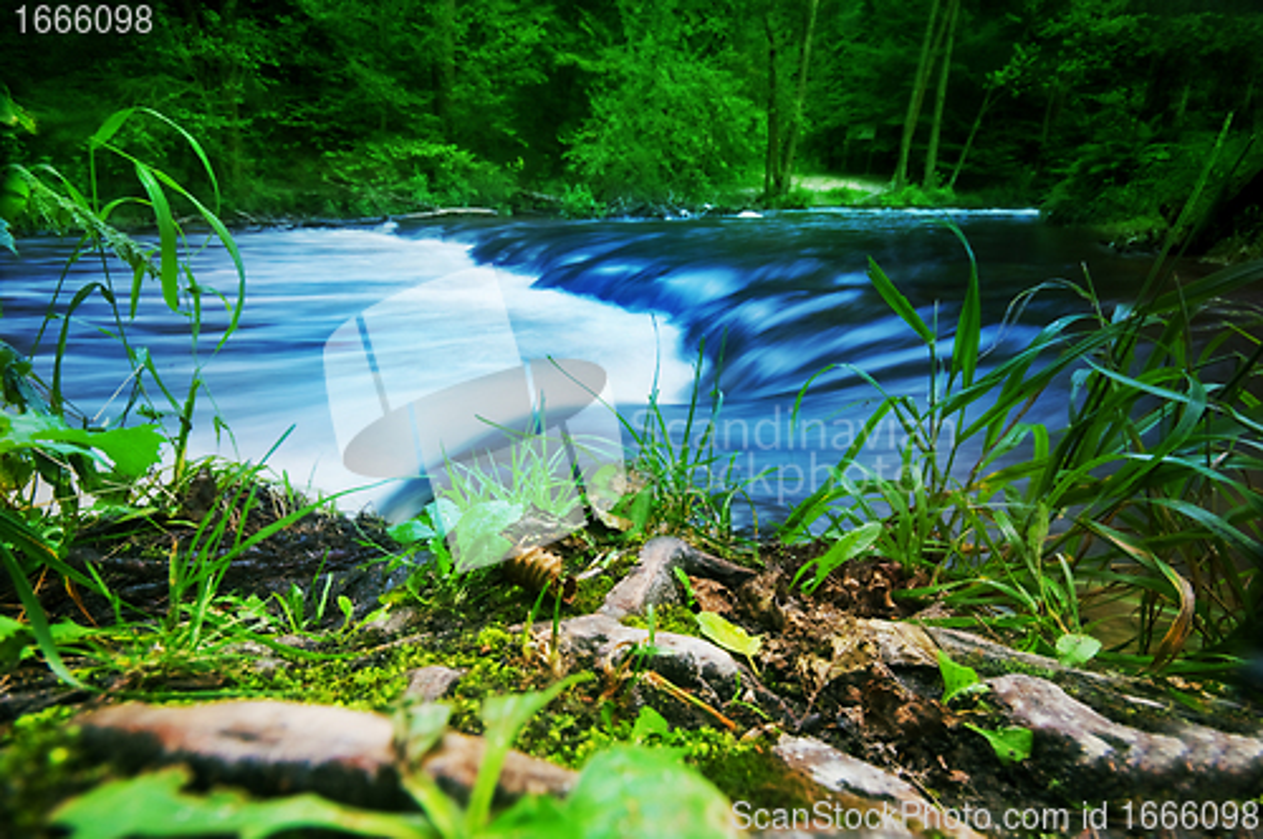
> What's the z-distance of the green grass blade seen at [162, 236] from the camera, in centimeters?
It's 48.7 centimeters away.
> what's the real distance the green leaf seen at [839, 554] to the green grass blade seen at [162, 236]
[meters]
The distance is about 0.591 meters.
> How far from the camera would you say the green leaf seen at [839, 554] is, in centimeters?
I'd estimate 49.5 centimeters.
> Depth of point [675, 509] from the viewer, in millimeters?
658 millimeters.
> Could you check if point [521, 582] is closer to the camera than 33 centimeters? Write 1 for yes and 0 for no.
0
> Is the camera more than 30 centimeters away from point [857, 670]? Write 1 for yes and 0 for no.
1
